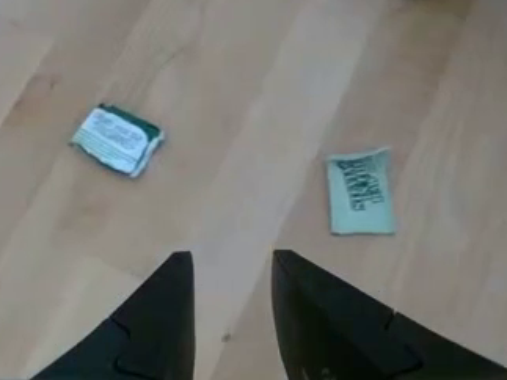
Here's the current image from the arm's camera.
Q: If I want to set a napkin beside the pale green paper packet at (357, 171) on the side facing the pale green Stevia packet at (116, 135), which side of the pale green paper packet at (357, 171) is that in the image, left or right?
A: left
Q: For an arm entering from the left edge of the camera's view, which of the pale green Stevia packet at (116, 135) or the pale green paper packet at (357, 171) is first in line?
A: the pale green Stevia packet
